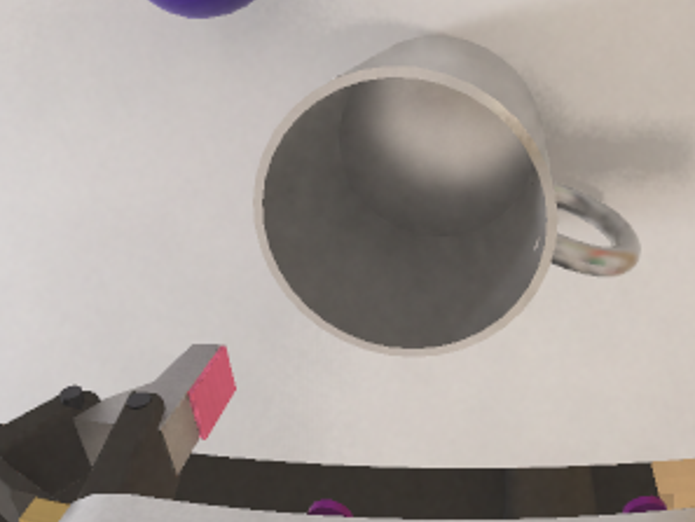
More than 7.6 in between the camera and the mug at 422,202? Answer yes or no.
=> Yes.
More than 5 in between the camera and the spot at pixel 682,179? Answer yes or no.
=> Yes.
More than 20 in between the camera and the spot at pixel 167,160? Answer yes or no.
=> No.
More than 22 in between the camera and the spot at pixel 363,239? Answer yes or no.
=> No.
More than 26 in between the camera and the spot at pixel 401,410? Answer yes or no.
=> No.
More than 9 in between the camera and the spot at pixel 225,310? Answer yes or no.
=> Yes.
